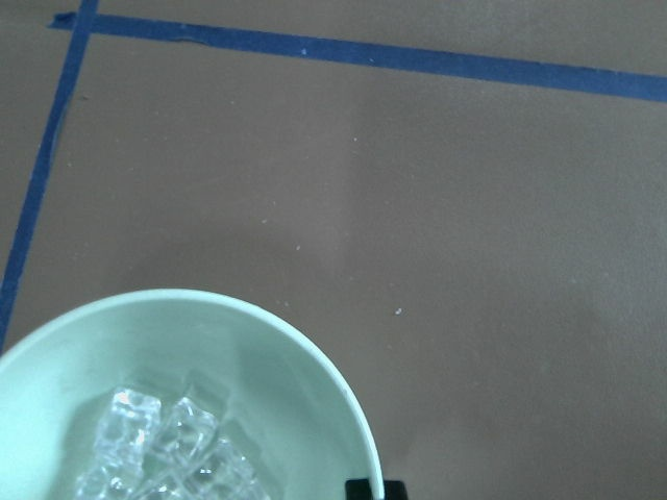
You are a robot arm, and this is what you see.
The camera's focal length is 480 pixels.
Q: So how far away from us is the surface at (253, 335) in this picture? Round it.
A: Approximately 18 cm.
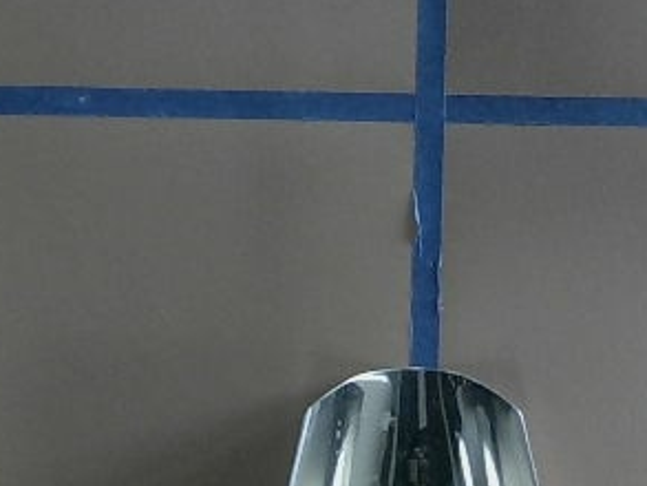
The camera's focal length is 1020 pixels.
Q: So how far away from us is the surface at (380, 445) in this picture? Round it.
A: Approximately 33 cm.
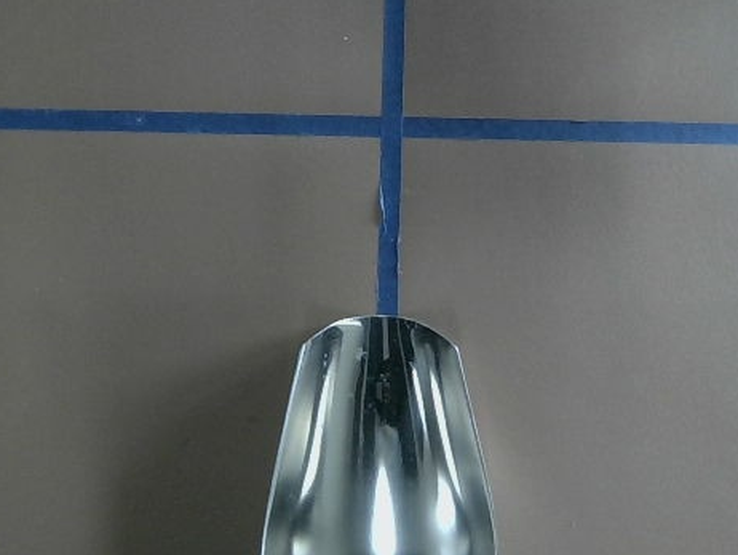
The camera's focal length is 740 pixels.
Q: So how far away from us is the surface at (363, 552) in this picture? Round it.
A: Approximately 32 cm.
